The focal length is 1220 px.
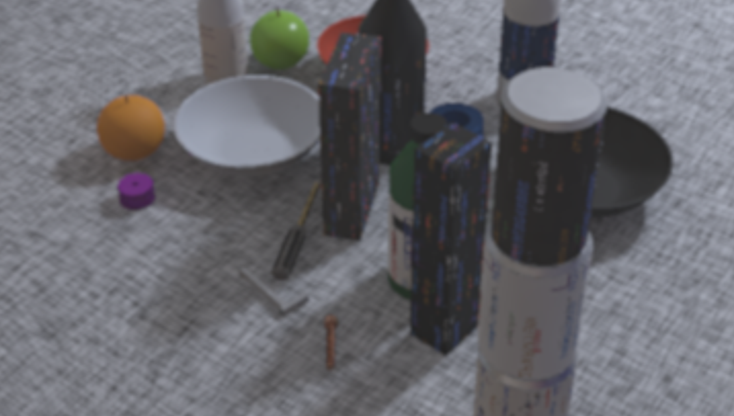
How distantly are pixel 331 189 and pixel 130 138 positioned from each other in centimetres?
22.6

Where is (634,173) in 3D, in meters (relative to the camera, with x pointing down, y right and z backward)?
(-0.035, 0.270, -1.221)

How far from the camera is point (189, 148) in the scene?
1204 mm

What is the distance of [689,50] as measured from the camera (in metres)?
1.411

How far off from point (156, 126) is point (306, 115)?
15.6 cm

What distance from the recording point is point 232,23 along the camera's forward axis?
1296 mm

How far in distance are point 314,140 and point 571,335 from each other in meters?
0.429

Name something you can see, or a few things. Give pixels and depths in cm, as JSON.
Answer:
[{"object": "can", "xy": [546, 167], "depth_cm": 75.5}, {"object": "bottle", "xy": [220, 25], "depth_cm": 129.2}, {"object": "screwdriver", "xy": [294, 242], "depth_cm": 113.6}, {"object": "box", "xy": [447, 236], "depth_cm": 96.4}]

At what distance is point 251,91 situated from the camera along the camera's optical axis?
1.300 metres

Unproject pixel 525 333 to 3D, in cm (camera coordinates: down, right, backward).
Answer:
(8.7, 11.1, -85.0)

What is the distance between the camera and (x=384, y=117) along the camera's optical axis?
121.0 centimetres

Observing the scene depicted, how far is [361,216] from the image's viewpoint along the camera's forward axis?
1.148 metres

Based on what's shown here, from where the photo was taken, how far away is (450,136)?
948 millimetres

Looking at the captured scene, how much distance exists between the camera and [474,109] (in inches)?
50.81
